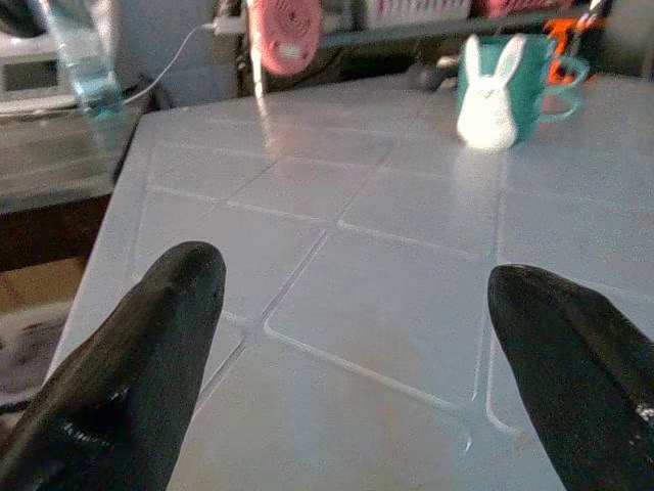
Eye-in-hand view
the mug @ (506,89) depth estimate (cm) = 37
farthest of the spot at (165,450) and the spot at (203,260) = spot at (203,260)
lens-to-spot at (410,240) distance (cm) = 27
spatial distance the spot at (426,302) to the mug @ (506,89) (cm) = 25
